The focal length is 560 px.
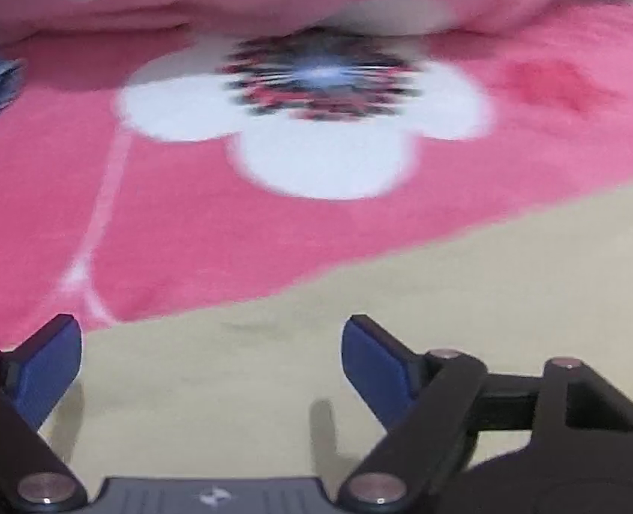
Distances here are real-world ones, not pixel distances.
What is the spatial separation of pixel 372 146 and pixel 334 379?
0.17 metres

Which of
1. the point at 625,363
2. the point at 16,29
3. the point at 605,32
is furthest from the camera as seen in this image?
the point at 605,32

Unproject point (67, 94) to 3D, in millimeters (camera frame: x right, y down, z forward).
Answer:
(-153, -100, 315)

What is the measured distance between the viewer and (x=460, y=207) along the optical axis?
302 millimetres

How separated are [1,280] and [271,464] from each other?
0.14 metres

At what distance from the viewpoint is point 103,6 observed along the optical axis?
12.62 inches

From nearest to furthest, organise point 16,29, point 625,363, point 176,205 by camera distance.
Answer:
point 625,363 → point 176,205 → point 16,29

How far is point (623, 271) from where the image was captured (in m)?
0.27

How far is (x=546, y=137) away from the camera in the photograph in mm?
375

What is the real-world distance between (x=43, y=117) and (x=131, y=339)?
177 millimetres

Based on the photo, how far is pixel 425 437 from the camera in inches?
3.06

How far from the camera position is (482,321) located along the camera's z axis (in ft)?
0.76

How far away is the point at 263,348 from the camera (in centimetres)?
20.8

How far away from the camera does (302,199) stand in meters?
0.28

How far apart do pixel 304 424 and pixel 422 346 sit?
0.193ft

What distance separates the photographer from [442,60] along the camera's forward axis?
1.372 ft

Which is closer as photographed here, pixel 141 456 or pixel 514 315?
pixel 141 456

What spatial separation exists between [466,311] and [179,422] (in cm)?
12.6

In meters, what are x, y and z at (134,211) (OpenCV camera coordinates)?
(-0.087, -0.021, 0.260)

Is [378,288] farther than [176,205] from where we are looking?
No

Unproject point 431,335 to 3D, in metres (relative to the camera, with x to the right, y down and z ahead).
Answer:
(0.047, 0.032, 0.224)

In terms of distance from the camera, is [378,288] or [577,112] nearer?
[378,288]

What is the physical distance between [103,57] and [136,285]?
19.9cm
